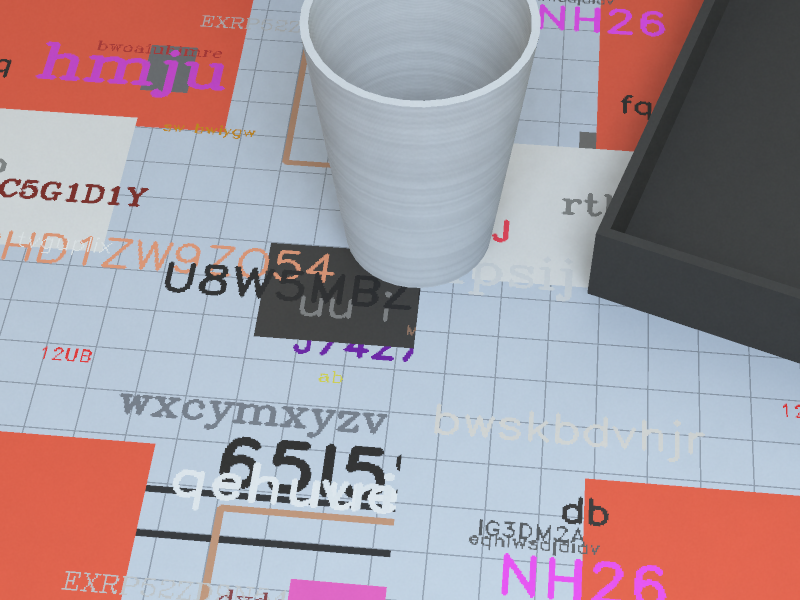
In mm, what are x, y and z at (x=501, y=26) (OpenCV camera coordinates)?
(37, -100, 596)

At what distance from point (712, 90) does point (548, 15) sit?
8.4 cm

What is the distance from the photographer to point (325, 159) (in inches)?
26.80

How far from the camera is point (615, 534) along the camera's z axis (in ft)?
1.880

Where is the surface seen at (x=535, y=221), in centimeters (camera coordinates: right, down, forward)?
(5.5, -3.2, 66.0)

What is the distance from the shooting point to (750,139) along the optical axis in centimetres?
68.2

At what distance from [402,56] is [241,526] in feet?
0.621

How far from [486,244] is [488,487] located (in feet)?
0.347

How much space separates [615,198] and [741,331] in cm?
6.9

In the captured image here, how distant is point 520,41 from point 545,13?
156 mm

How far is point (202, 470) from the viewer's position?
590 mm

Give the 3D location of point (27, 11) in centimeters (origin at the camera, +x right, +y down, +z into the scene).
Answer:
(-16.9, -13.1, 73.6)

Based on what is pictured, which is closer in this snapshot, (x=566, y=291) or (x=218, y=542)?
(x=218, y=542)

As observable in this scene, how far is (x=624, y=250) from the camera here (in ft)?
1.997

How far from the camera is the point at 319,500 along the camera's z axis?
1.909ft

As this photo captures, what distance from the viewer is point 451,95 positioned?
63.6 centimetres

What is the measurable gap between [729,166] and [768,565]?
0.183 metres

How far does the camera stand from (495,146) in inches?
22.75

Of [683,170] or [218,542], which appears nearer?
[218,542]

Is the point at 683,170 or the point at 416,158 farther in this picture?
the point at 683,170

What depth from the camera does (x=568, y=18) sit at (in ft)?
2.399
